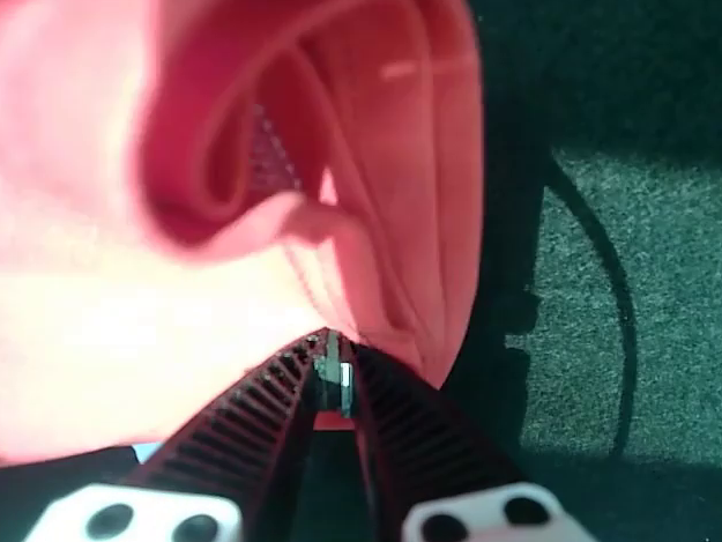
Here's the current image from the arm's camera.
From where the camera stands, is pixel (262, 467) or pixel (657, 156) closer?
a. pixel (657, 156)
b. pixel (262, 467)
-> b
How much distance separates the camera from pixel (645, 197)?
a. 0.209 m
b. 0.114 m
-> b
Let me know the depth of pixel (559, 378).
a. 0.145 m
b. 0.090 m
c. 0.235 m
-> a
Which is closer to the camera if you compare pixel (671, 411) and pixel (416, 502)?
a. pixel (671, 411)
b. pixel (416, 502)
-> b
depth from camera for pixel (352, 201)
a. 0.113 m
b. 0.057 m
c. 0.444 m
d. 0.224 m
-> a
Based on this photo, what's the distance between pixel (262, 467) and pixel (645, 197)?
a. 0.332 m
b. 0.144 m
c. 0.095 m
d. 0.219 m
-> c
